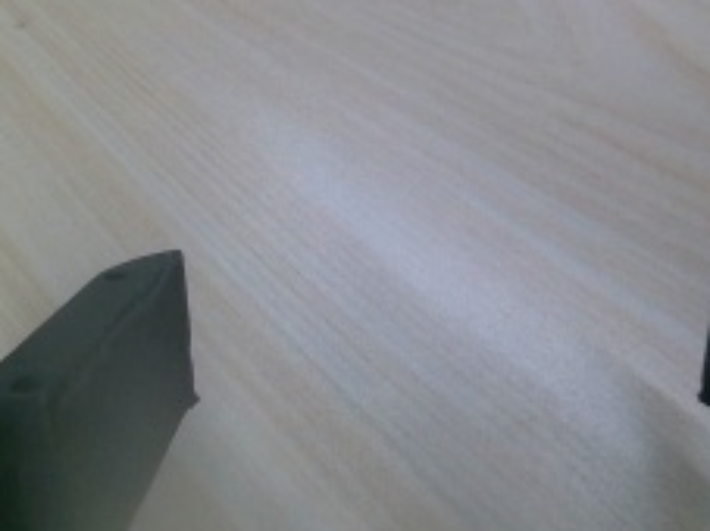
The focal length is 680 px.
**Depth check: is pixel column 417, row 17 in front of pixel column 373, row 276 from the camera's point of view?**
No

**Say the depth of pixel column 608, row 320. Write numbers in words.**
Thirteen centimetres

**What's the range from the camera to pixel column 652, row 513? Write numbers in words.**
Eleven centimetres

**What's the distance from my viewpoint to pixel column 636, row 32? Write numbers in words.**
Sixteen centimetres

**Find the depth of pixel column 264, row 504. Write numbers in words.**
Thirteen centimetres

